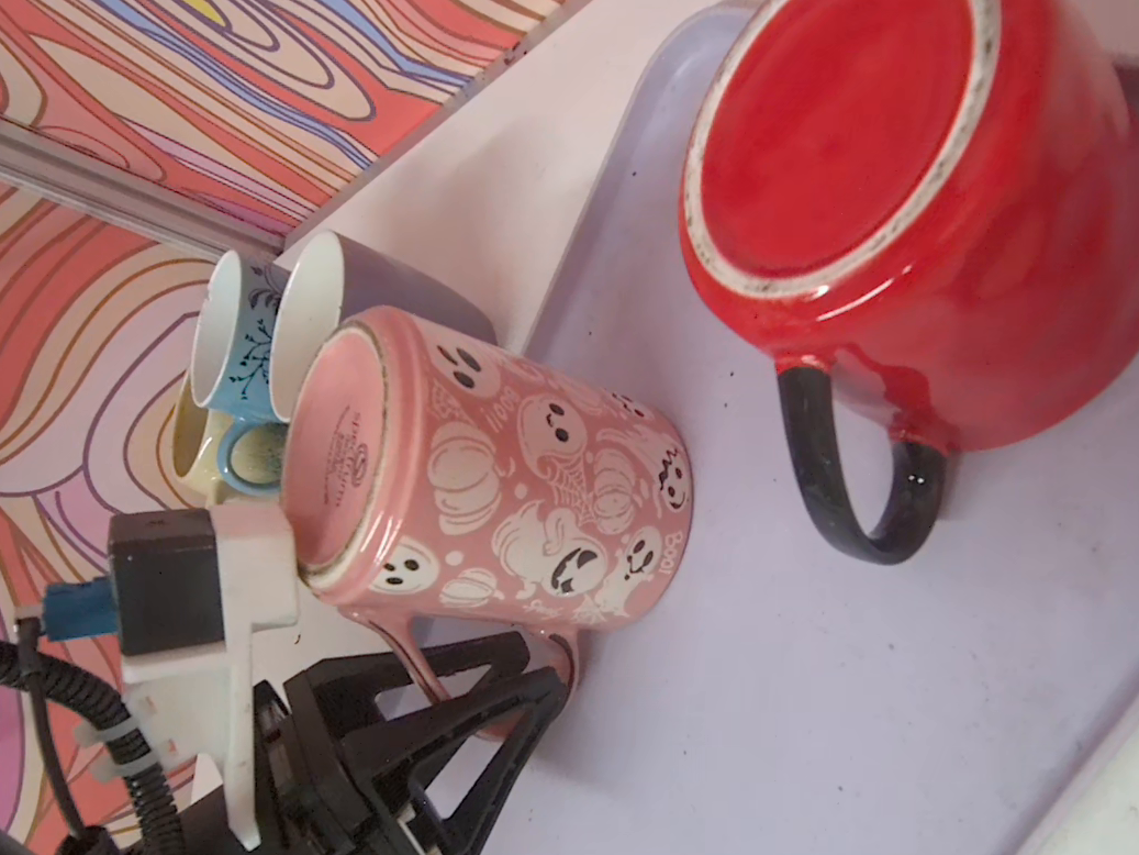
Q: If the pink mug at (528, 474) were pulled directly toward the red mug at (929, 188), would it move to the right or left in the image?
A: right
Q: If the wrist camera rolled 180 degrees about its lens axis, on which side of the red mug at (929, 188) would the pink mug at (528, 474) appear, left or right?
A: right
